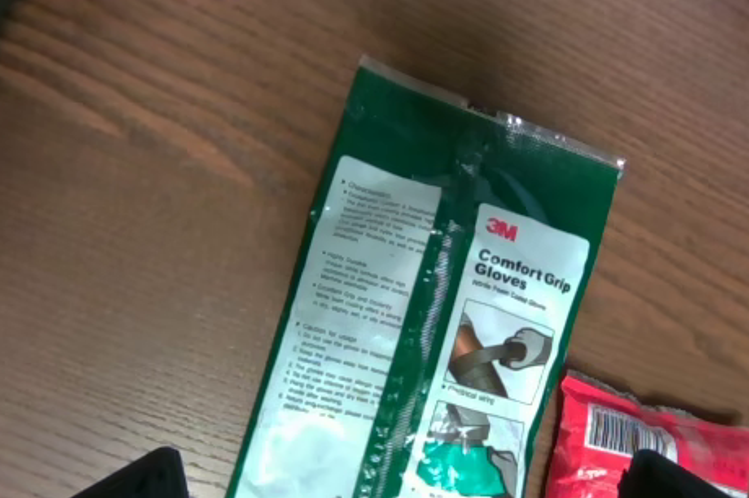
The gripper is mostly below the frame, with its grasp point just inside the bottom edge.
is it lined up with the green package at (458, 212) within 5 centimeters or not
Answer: yes
